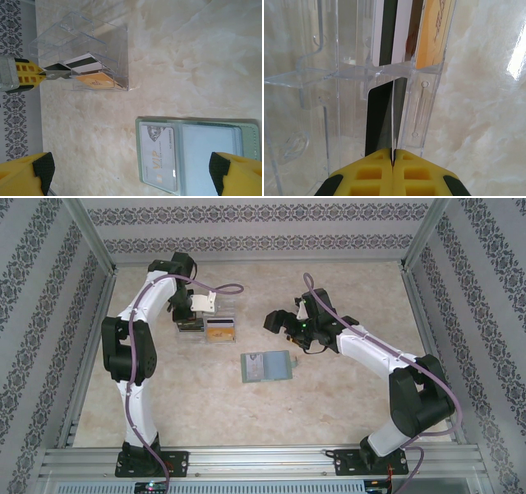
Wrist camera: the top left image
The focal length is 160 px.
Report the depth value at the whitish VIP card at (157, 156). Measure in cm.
22.8 centimeters
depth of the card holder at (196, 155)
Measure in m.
0.190 meters
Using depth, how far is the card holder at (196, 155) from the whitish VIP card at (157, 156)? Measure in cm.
5.7 centimeters
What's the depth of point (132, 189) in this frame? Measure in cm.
28.2 centimeters
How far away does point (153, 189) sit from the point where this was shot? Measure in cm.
25.0 centimeters
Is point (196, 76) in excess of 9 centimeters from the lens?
yes
